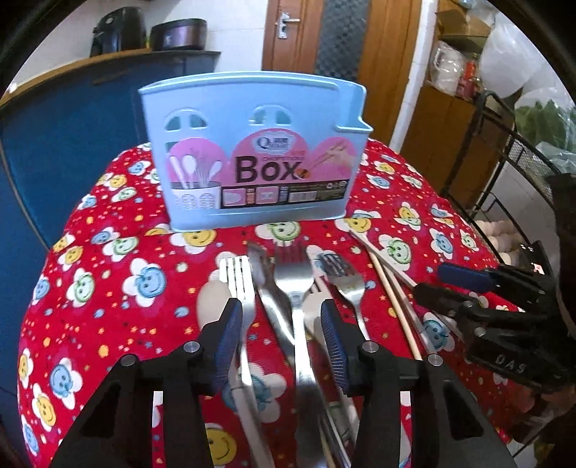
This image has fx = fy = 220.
What is the depth value of pixel column 382, row 232?
approx. 8.1 in

Camera distance of pixel column 109, row 143?
approx. 17.6 in

how far away is pixel column 201, row 315 from the camera in this shot
approx. 5.3 in

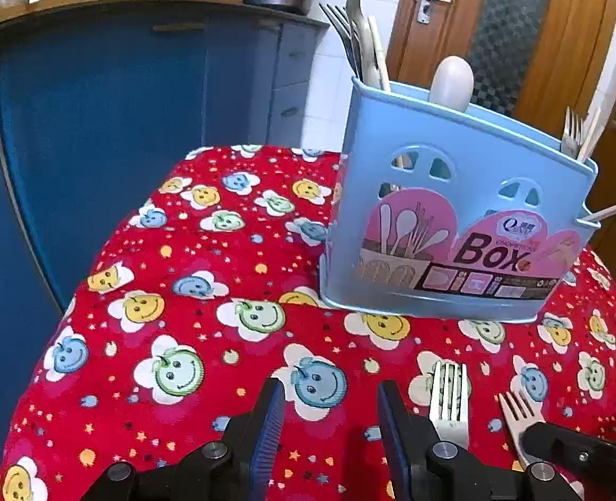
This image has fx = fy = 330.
What is the depth value of pixel column 436, row 253?
approx. 7.2 in

Camera distance of pixel column 430, row 177?
approx. 6.1 in

how far away is pixel column 175, row 298 from the camera in this shot
approx. 7.6 in

